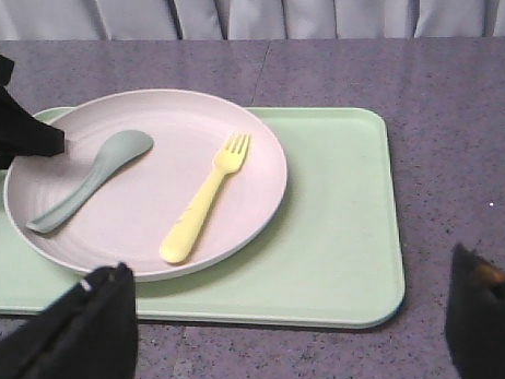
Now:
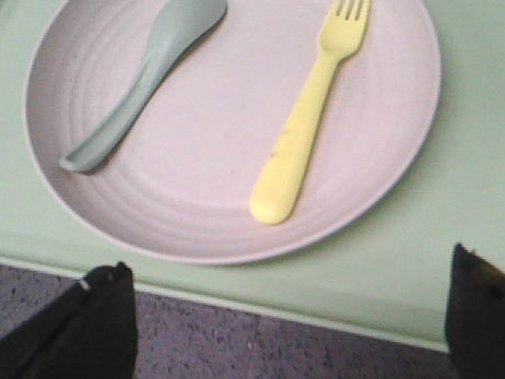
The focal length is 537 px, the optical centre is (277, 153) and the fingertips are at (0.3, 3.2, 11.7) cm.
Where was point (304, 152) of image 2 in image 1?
[200, 220]
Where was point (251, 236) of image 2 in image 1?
[161, 272]
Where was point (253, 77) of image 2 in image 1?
[168, 181]
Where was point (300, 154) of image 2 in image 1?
[197, 221]
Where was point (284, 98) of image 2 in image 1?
[188, 194]
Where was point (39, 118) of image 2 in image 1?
[14, 199]
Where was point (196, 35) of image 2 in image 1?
[130, 157]
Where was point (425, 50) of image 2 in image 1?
[279, 168]
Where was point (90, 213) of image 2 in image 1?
[52, 255]
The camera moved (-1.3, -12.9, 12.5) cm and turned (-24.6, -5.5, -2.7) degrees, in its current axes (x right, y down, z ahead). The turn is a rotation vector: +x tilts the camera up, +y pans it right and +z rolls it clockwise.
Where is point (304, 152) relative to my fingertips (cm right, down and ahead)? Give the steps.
Same point in image 1: (200, 220)
Lens distortion: small
With the camera's turn undone = (200, 220) rotated by (24.6, 5.5, 2.7) degrees = (253, -18)
Disparity in y = -18 - 152 = -170 px
Pixels from centre = -18 - 153 = -171 px
Depth = (focal length × move down - pixels from centre × move ahead) / disparity = (537 × (-12.9) - (-171) × 12.5) / (-170) = (-6927.3 - (-2137.5)) / (-170) = -4789.8 / (-170) = 28.2 cm
Right of the camera = (x - centre x) × depth / focal length = (304 - 277) × 28.2 / 537 = 1.4 cm
Down from the camera = (y - centre y) × depth / focal length = (152 - 153) × 28.2 / 537 = -0.1 cm
Offset = (right, down, depth) - fingertips = (1.4, -0.1, 28.2) - (0.3, 3.2, 11.7) = (1.1, -3.3, 16.5) cm
Would the fingertips close on that exact spot? no
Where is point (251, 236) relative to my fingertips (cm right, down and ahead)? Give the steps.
Same point in image 1: (161, 272)
Lens distortion: small
With the camera's turn undone = (161, 272) rotated by (24.6, 5.5, 2.7) degrees = (215, 33)
Disparity in y = 33 - 236 = -203 px
Pixels from centre = 33 - 153 = -120 px
Depth = (focal length × move down - pixels from centre × move ahead) / disparity = (537 × (-12.9) - (-120) × 12.5) / (-203) = (-6927.3 - (-1500)) / (-203) = -5427.3 / (-203) = 26.7 cm
Right of the camera = (x - centre x) × depth / focal length = (251 - 277) × 26.7 / 537 = -1.3 cm
Down from the camera = (y - centre y) × depth / focal length = (236 - 153) × 26.7 / 537 = 4.1 cm
Offset = (right, down, depth) - fingertips = (-1.3, 4.1, 26.7) - (0.3, 3.2, 11.7) = (-1.6, 0.9, 15.0) cm
Would the fingertips close on that exact spot? no
